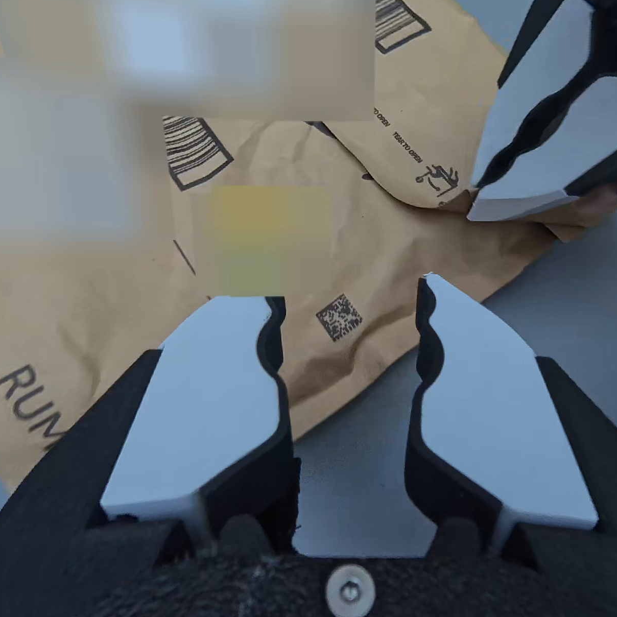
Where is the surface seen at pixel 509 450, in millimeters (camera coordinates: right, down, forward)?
(35, 25, 67)

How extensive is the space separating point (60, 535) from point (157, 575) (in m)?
0.018

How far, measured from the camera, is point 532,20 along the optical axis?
0.158 m

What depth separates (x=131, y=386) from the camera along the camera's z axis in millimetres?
86

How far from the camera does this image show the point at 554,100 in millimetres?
156

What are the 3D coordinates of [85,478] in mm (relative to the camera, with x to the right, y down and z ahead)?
(-34, 27, 69)

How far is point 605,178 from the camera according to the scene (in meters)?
0.140

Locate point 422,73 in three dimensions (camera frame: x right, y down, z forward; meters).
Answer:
(0.077, -0.155, 0.267)

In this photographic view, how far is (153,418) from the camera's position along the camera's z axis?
7.8 cm

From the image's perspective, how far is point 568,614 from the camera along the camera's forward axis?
0.044 metres

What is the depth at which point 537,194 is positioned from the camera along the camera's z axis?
0.532ft

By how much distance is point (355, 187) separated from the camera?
248 mm

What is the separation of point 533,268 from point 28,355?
0.982 feet

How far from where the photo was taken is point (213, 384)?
0.085 m
